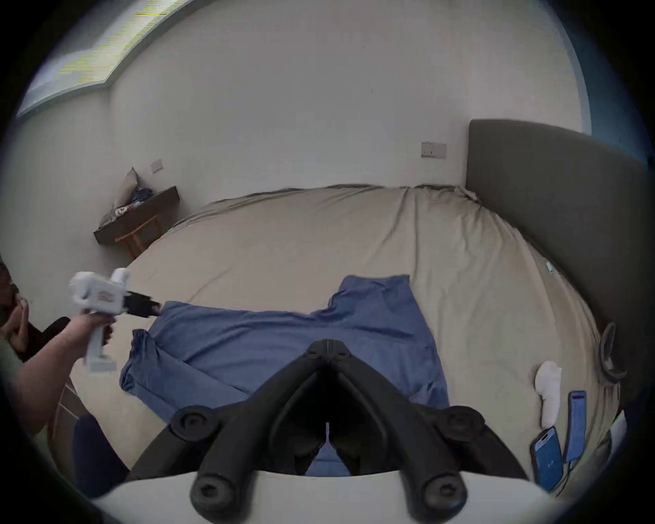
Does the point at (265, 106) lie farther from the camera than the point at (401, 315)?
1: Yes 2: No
1
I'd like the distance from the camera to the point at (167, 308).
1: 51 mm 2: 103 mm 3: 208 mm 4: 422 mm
4
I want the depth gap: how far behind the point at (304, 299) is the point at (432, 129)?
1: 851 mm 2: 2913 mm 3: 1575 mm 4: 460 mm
4
